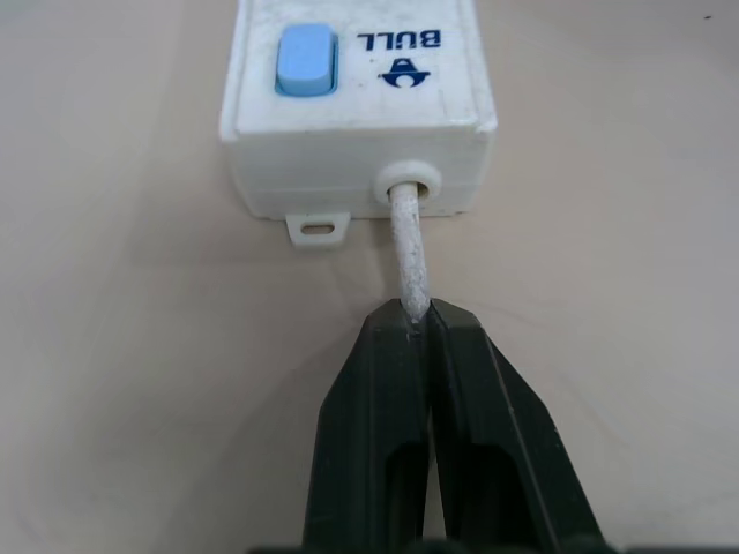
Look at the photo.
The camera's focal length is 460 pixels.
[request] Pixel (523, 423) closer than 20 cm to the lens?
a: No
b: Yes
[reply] b
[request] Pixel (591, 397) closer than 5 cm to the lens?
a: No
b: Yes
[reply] a
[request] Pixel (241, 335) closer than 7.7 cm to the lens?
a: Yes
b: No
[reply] b
